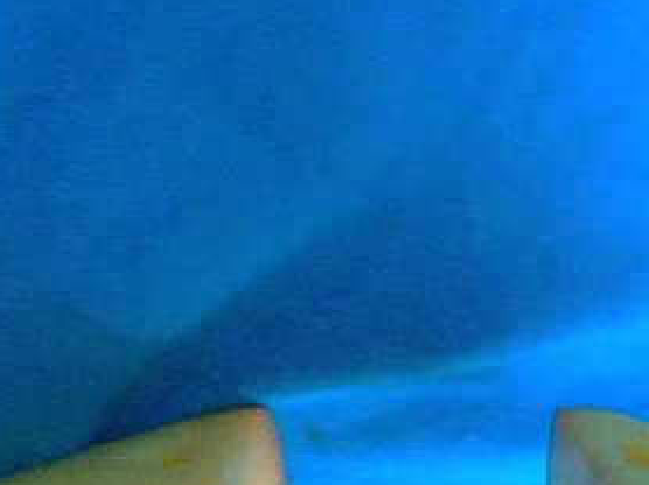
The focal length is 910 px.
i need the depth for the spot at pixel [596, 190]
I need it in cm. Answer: About 9.4 cm
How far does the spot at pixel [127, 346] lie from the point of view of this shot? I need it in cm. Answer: About 8.4 cm
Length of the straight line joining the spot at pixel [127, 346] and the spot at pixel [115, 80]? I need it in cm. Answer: About 2.5 cm
